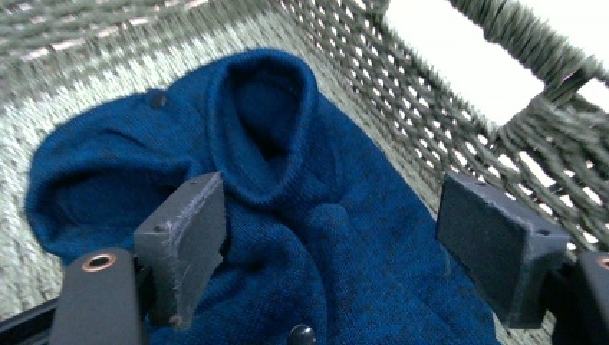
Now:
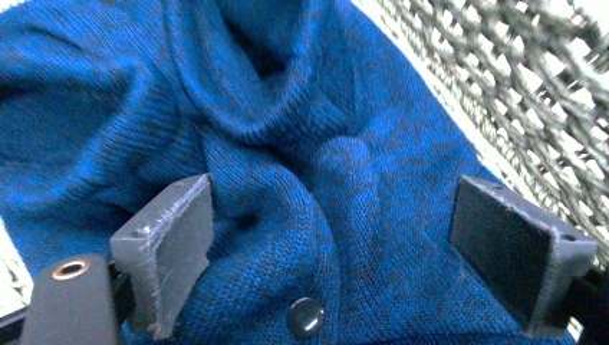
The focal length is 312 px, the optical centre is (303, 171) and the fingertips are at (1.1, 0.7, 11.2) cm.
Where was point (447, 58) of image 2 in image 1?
[406, 141]
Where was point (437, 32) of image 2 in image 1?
[396, 123]
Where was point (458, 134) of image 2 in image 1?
[415, 199]
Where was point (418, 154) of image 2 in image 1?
[386, 215]
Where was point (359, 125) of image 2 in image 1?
[340, 194]
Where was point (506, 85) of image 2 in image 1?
[447, 162]
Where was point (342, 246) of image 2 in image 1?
[328, 285]
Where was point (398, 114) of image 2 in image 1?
[369, 185]
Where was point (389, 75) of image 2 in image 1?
[361, 156]
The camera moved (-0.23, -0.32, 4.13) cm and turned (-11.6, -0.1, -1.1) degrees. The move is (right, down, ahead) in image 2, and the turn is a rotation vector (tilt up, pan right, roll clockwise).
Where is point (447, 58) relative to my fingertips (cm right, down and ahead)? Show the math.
Match in image 1: (406, 141)
Lens distortion: small
Corrected for the turn = (406, 141) rotated by (11.6, 0.1, 1.1) degrees = (412, 77)
Disparity in x = 412 - 447 = -35 px
Pixels from centre = 412 - 303 = 109 px
Depth = (focal length * move right - pixels from centre * move ahead) / disparity = (312 * (-0.23) - 109 * 4.13) / (-35) = (-71.76 - 450.17) / (-35) = -521.93 / (-35) = 14.9 cm
Right of the camera ~ 7.0 cm
Down from the camera ~ -5.5 cm
Offset = (right, down, depth) - fingertips = (7.0, -5.5, 14.9) - (1.1, 0.7, 11.2) = (5.9, -6.2, 3.7) cm
Would the fingertips close on that exact spot? no
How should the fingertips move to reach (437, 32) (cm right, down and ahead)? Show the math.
Match in image 1: (396, 123)
Lens distortion: small
Corrected for the turn = (396, 123) rotated by (11.6, 0.1, 1.1) degrees = (403, 57)
Disparity in x = 403 - 437 = -34 px
Pixels from centre = 403 - 303 = 100 px
Depth = (focal length * move right - pixels from centre * move ahead) / disparity = (312 * (-0.23) - 100 * 4.13) / (-34) = (-71.76 - 413) / (-34) = -484.76 / (-34) = 14.3 cm
Right of the camera = (x - centre x) * depth / focal length = (437 - 303) * 14.3 / 312 = 6.1 cm
Down from the camera = (y - centre y) * depth / focal length = (32 - 171) * 14.3 / 312 = -6.4 cm
Offset = (right, down, depth) - fingertips = (6.1, -6.4, 14.3) - (1.1, 0.7, 11.2) = (5.0, -7.1, 3.1) cm
Would the fingertips close on that exact spot? no
